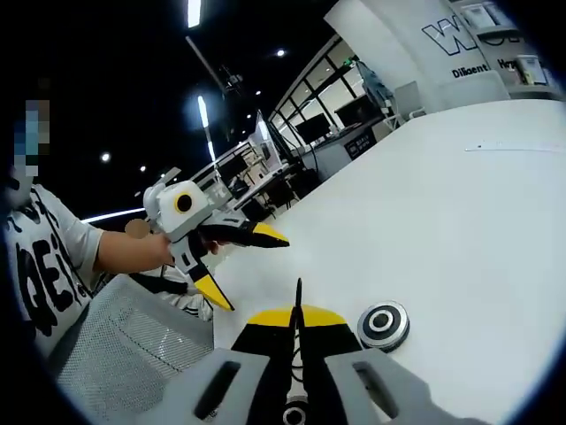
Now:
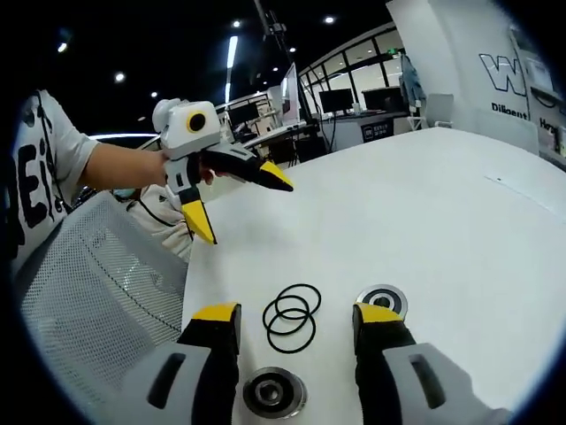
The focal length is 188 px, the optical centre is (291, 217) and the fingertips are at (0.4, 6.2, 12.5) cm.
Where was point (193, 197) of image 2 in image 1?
[201, 273]
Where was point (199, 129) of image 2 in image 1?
[188, 209]
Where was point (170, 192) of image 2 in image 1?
[180, 272]
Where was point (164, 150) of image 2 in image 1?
[163, 234]
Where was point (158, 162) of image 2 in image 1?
[162, 245]
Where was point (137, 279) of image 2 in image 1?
[170, 347]
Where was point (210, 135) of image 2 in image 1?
[200, 210]
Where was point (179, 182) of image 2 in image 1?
[186, 262]
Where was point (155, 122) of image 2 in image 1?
[147, 209]
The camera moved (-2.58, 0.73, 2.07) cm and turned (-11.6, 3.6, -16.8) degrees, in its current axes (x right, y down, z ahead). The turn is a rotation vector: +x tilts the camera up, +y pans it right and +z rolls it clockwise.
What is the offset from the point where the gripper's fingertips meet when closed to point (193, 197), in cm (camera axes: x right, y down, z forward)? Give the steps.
Match in image 1: (201, 273)
Lens distortion: too large to triangulate
Estimated depth ≈ 17.6 cm
Right of the camera ≈ -10.2 cm
Down from the camera ≈ -2.1 cm
From the fingertips = (right, down, depth) - fingertips = (-10.2, -2.1, 17.6) - (0.4, 6.2, 12.5) = (-10.6, -8.3, 5.1) cm
If I closed now, would that point be between the fingertips? no
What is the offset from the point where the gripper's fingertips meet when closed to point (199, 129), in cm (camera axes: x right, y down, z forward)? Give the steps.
Match in image 1: (188, 209)
Lens distortion: too large to triangulate
Estimated depth ≈ 19.3 cm
Right of the camera ≈ -11.3 cm
Down from the camera ≈ -10.8 cm
From the fingertips = (right, down, depth) - fingertips = (-11.3, -10.8, 19.3) - (0.4, 6.2, 12.5) = (-11.7, -17.0, 6.8) cm
If I closed now, would that point be between the fingertips? no
